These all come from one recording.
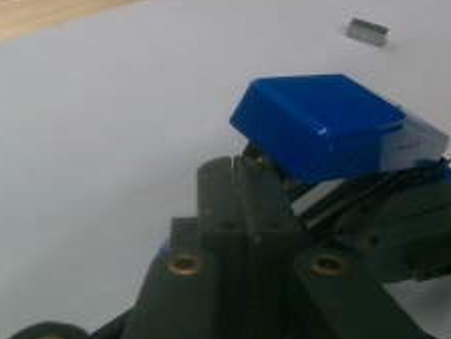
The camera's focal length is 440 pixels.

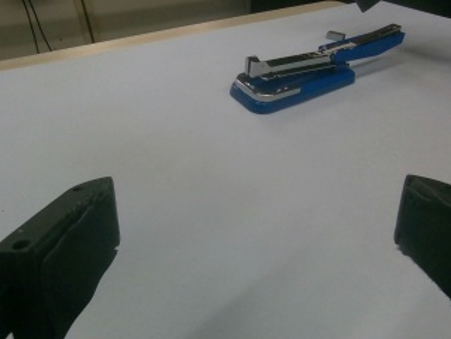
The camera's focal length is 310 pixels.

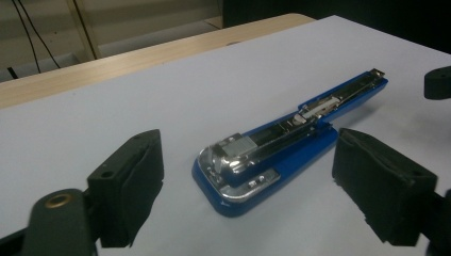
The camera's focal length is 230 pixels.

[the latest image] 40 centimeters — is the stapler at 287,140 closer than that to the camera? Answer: Yes.
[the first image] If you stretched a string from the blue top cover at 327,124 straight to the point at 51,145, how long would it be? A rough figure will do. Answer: The estimated distance from the point at 51,145 to the blue top cover at 327,124 is 13 centimeters.
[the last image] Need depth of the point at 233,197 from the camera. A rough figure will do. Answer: The point at 233,197 appears at a camera distance of 16 centimeters.
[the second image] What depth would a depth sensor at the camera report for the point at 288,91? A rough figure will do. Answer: The distance from the camera to the point at 288,91 comes out to 28 centimeters.
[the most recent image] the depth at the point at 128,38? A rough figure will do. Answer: The distance from the camera to the point at 128,38 comes out to 134 centimeters.
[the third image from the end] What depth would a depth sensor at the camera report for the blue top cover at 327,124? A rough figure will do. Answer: The depth at the blue top cover at 327,124 is 11 centimeters.
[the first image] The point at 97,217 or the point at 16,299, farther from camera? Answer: Comparing the point at 97,217 with the point at 16,299, the object at greater depth is the point at 97,217.
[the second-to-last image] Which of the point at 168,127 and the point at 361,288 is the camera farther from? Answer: For the point at 168,127 versus the point at 361,288, the deeper object is the point at 168,127.
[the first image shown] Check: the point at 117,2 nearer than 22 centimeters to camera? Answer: No.
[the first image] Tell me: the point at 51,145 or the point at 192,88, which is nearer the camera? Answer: Checking the point at 51,145 against the point at 192,88, the one with less depth is the point at 51,145.
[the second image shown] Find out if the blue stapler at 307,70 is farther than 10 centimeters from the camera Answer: Yes.
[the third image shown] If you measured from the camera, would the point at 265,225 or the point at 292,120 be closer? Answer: Of the point at 265,225 and the point at 292,120, the lower depth value goes to the point at 265,225.
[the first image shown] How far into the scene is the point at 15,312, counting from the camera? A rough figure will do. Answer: The point at 15,312 lies at roughly 14 centimeters from the camera.
